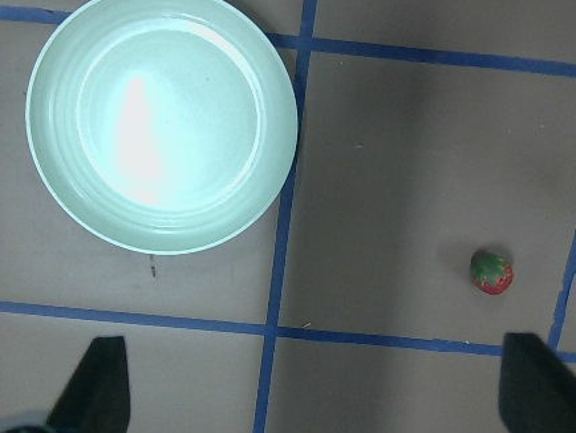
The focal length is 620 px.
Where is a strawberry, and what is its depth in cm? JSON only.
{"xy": [491, 272], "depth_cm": 47.4}
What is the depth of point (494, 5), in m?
0.45
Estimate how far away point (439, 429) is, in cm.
54.3
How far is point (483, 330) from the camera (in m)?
0.52
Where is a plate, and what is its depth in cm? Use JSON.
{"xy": [161, 124], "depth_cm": 46.3}
